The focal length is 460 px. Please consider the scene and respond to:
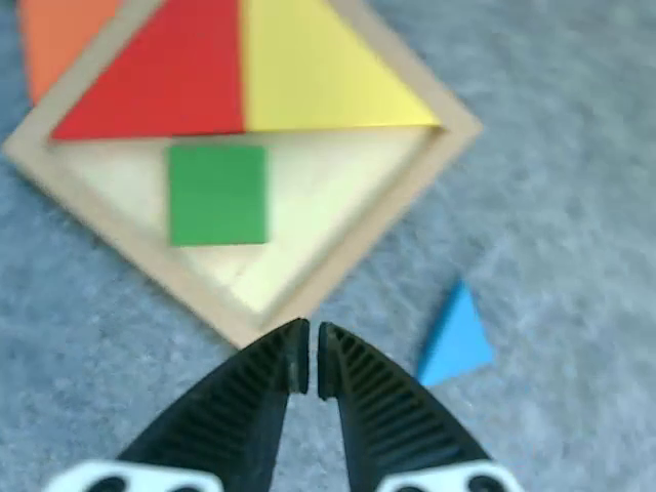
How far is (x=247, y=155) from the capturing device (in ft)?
0.536

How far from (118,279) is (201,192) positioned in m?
0.048

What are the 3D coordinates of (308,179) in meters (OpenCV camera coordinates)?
(-0.012, -0.025, 0.173)

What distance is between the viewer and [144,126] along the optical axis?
0.526 ft

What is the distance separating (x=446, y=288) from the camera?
0.605 feet

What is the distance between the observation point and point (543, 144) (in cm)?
18.0

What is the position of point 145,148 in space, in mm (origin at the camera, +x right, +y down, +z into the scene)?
(-69, -35, 165)

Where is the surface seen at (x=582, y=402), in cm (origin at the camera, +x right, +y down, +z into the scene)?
(10.3, 6.6, 19.6)

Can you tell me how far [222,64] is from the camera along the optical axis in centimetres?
15.9

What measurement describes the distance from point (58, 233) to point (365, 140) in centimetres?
11.9

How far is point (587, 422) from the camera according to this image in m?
0.197

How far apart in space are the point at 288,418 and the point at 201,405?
0.104 m

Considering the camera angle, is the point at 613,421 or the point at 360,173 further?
the point at 613,421

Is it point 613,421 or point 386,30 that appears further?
point 613,421

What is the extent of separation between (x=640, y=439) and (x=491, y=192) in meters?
0.128

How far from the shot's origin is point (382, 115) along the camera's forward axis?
0.166 m

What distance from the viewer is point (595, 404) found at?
196 mm

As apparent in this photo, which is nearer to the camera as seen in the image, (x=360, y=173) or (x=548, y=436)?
(x=360, y=173)

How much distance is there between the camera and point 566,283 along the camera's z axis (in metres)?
0.188

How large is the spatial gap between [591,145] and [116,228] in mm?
182

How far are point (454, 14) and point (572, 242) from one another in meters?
0.099
